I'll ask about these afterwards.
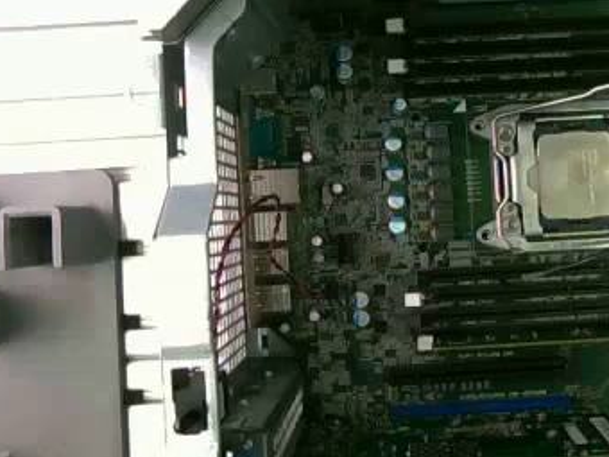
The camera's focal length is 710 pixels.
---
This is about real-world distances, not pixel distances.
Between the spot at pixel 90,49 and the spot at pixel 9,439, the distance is eleven centimetres.
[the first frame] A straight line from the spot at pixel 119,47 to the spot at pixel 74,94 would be two centimetres long.
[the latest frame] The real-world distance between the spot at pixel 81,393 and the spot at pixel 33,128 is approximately eight centimetres.
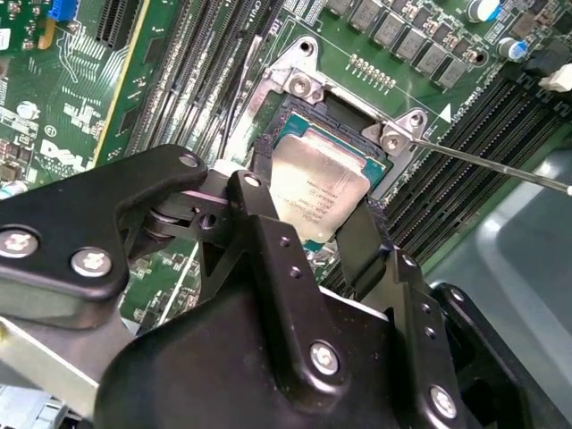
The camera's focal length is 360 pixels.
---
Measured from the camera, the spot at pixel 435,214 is seventeen centimetres away.
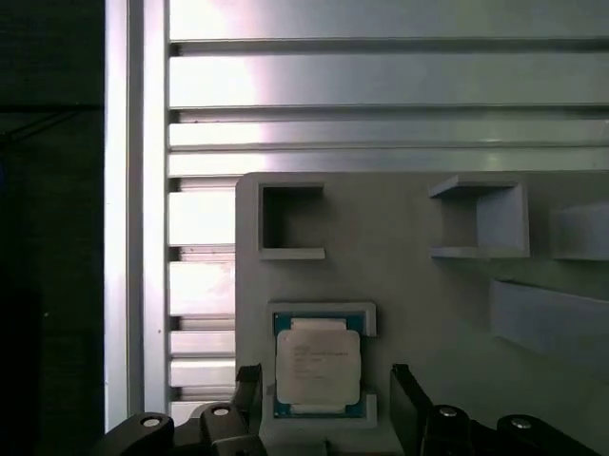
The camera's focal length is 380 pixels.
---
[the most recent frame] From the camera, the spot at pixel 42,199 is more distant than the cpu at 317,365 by eighty-seven centimetres.
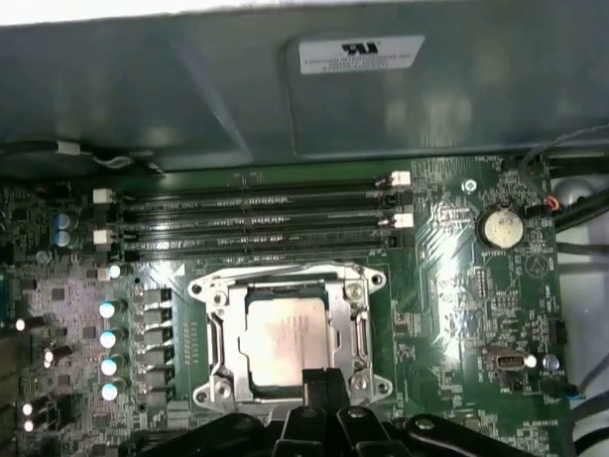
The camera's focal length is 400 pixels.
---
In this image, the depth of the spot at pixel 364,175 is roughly twenty-one centimetres.
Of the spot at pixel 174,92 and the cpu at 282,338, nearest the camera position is the spot at pixel 174,92.
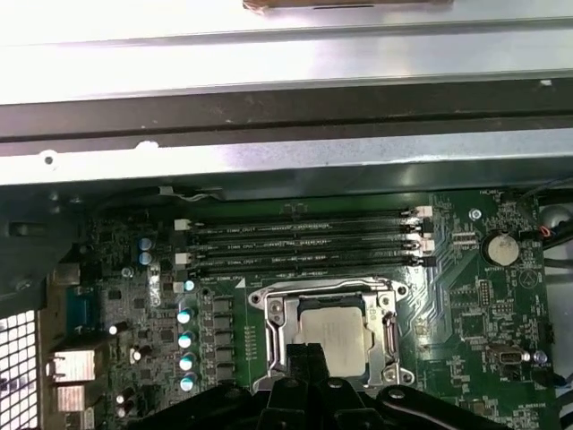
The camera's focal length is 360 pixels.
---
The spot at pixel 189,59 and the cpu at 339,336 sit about twenty-two centimetres from each other.
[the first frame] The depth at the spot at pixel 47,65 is twenty-three centimetres.
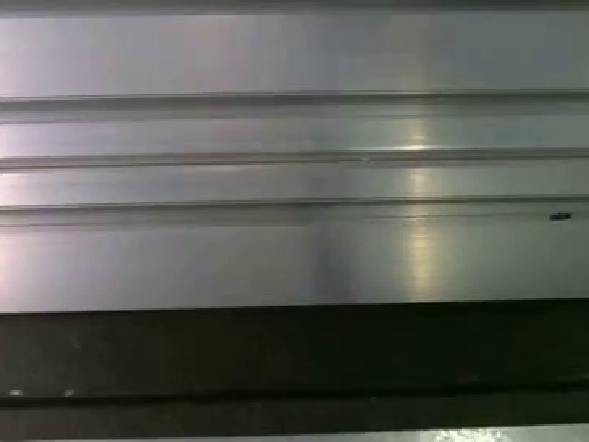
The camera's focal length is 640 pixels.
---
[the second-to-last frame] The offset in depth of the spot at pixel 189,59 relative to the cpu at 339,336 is four centimetres.
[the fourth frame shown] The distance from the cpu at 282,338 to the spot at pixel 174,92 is thirteen centimetres.
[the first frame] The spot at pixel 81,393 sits twenty-one centimetres from the camera.
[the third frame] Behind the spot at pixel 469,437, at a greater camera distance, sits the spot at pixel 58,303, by ninety-five centimetres.
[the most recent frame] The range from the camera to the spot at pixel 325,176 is twenty-five centimetres.
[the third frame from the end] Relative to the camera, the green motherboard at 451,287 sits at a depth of twenty-one centimetres.
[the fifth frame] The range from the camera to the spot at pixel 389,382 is twenty-two centimetres.
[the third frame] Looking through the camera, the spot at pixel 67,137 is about one hundred seven centimetres away.
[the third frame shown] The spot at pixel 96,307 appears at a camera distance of one hundred five centimetres.
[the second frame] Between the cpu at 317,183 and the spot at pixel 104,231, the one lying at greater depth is the cpu at 317,183.
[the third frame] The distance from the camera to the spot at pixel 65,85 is one hundred seven centimetres.
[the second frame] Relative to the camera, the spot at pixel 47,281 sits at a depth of six centimetres.
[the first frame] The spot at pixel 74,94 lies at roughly twenty-two centimetres from the camera.
